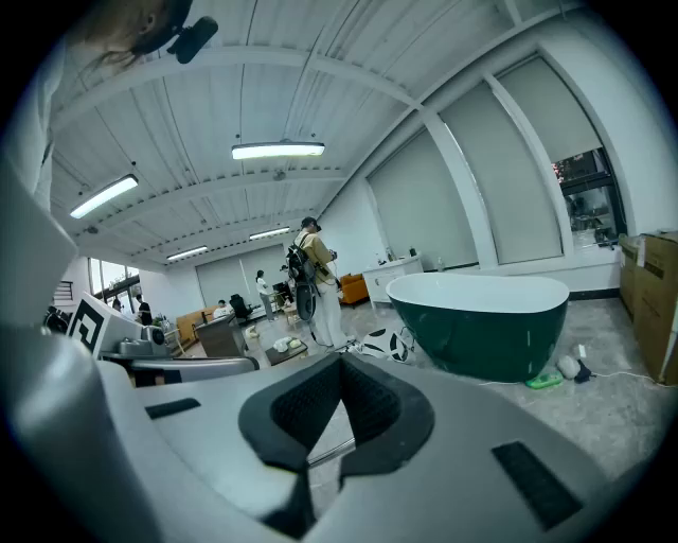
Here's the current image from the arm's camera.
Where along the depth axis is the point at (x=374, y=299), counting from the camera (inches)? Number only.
115.3
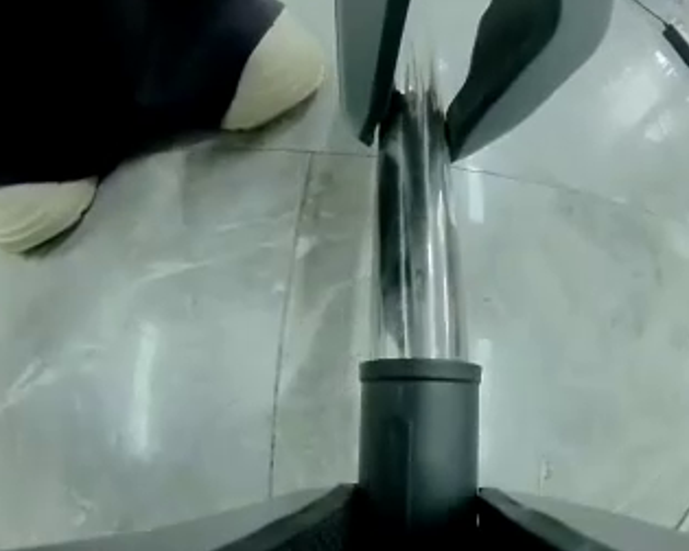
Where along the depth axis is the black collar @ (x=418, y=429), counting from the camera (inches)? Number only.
3.7
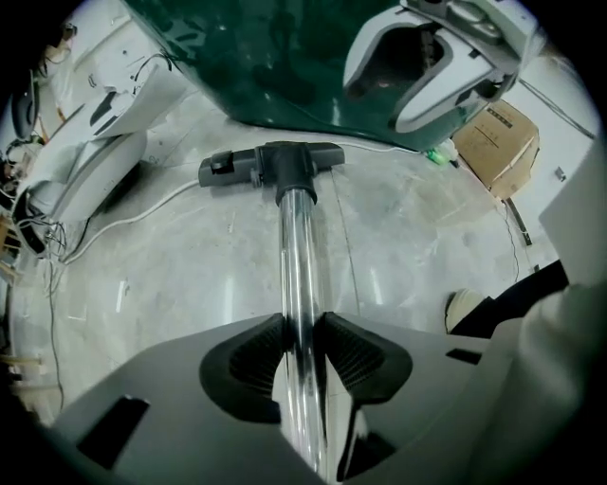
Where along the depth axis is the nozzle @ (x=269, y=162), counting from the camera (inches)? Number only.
6.2
